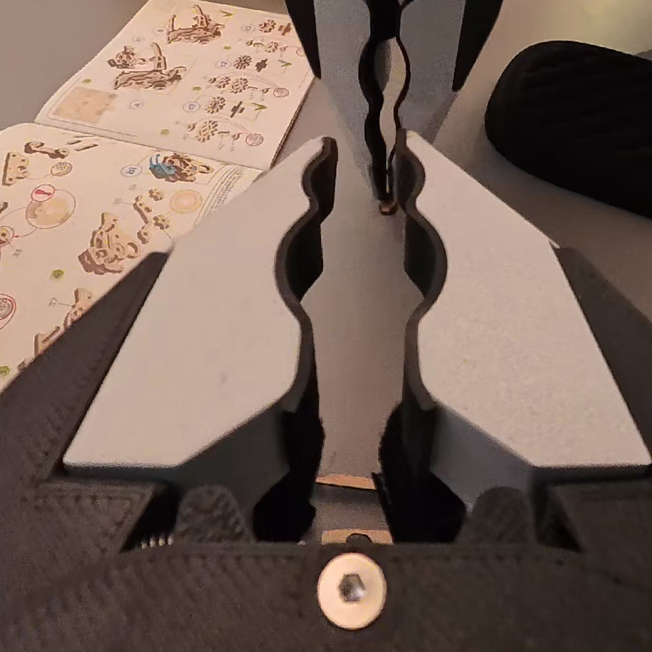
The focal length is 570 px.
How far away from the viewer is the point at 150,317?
0.087 m

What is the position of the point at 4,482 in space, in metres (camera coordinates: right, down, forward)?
(-0.034, 0.015, 0.072)

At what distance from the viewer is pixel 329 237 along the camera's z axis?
11.28 inches

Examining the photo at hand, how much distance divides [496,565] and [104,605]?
3.4cm

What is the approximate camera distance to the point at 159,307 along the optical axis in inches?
3.49

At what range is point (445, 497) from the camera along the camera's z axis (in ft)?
0.742

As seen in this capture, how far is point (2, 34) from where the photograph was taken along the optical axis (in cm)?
36.8

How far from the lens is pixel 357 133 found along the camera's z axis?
24.3cm

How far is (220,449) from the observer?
0.237 feet

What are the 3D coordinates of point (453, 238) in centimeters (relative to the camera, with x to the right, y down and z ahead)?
(2.2, -1.6, 9.6)

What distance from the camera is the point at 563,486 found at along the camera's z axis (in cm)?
6.7

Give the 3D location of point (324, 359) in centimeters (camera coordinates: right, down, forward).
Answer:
(0.1, 1.1, 25.6)

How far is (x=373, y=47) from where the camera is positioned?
0.741 feet
